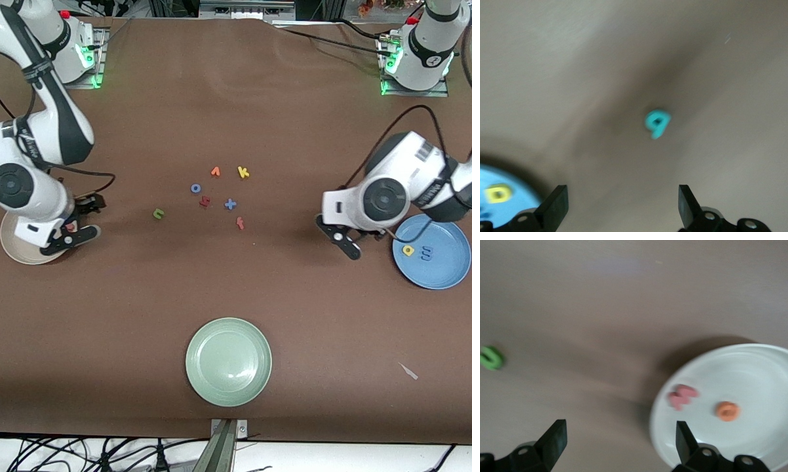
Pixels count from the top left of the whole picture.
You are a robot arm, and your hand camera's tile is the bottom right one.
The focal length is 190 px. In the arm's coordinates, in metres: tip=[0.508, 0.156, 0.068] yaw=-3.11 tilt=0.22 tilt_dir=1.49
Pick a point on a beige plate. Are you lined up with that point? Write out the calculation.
Beige plate: pixel (749, 375)
Going straight down, the gripper lands at: (627, 385)
Gap right in the image ≈ 0.148 m
Gap up in the image ≈ 0.016 m
Image right, in the arm's axes = (cos(yaw), sin(yaw)) = (cos(-3.11), sin(-3.11)) = (-1.000, -0.032)
Image up, in the arm's axes = (-sin(yaw), cos(yaw)) = (0.032, -1.000)
Move = gap right × image right + gap up × image up = 0.148 × (-1.000, -0.032) + 0.016 × (0.032, -1.000) = (-0.147, -0.021) m
Target = tip + move = (0.508, 0.156) + (-0.147, -0.021) = (0.361, 0.135) m
Distance to move = √((-0.147)² + (-0.021)²) = 0.148 m
Lined up (within 0.02 m)? 0.148 ≥ 0.02, so no
